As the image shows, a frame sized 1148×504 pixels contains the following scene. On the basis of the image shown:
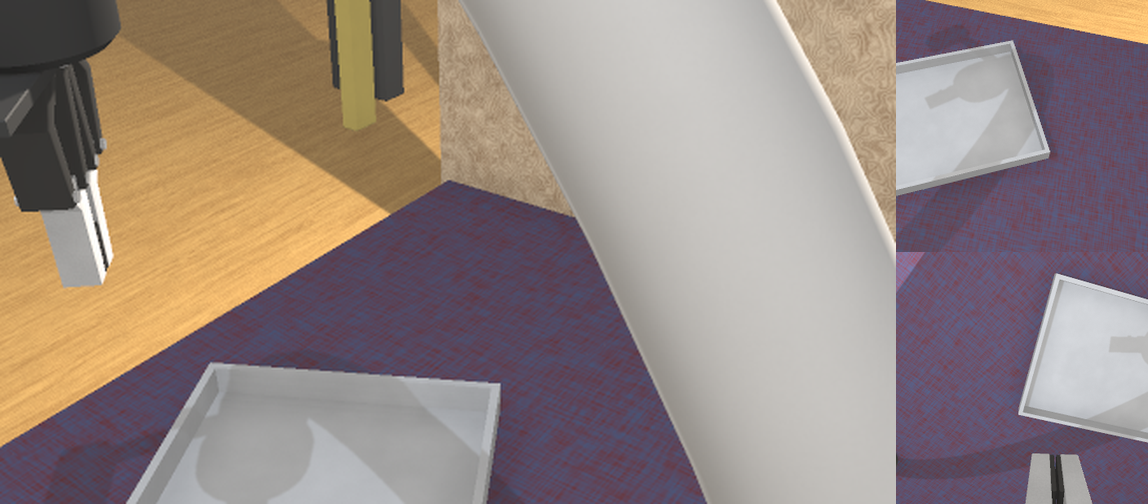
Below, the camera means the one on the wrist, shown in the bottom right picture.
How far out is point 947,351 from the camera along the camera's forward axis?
0.422m

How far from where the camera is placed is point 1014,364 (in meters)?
0.427

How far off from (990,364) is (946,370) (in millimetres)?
80

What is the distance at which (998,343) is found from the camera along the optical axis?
16.24 inches

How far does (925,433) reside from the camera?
1.605 ft

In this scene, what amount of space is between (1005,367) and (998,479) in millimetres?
257

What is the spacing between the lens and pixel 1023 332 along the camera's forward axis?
40.3 centimetres

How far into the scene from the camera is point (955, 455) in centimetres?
50.8

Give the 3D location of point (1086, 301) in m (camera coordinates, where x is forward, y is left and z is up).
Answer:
(0.376, -0.105, 0.125)

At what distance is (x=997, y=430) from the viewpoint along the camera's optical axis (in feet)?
1.579

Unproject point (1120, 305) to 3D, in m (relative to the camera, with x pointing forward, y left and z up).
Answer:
(0.376, -0.161, 0.119)

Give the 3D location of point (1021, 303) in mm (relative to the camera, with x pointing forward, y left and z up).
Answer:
(385, 1, 121)

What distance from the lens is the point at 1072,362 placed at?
0.418 metres

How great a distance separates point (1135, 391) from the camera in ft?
1.429
